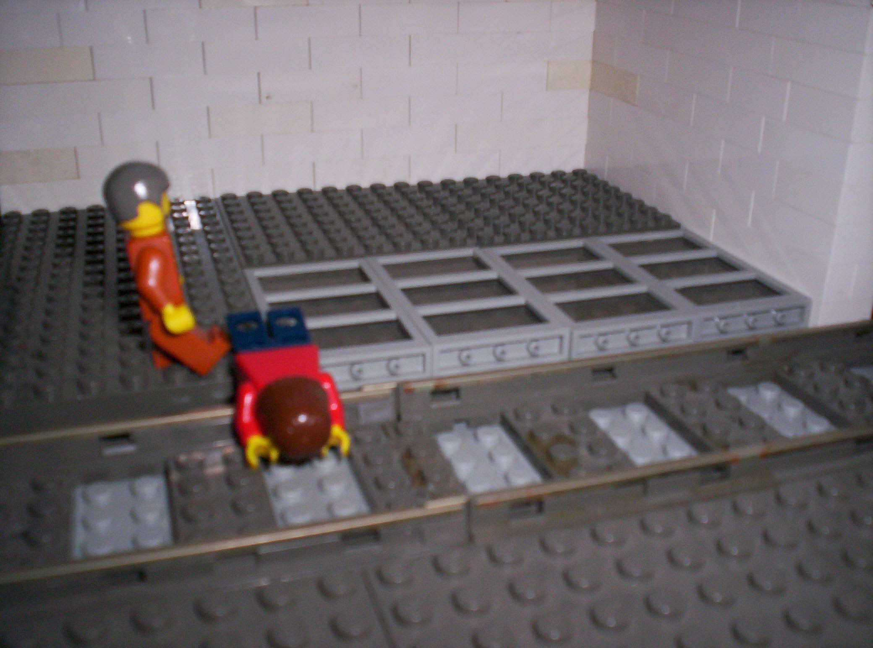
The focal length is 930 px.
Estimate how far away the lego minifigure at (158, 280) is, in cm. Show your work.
Edges: (121, 164), (201, 375)
Actual size ≈ 4.2 cm
Apparent size = √((201 − 121)² + (375 − 164)²) = 226 px
Distance from the camera = focal length × actual size ÷ apparent size = 930 × 4.2 ÷ 226 = 17.3 cm
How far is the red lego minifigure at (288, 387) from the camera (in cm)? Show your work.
Edges: (275, 309), (297, 462)
Actual size ≈ 2.9 cm
Apparent size = √((297 − 275)² + (462 − 309)²) = 155 px
Distance from the camera = focal length × actual size ÷ apparent size = 930 × 2.9 ÷ 155 = 17.4 cm
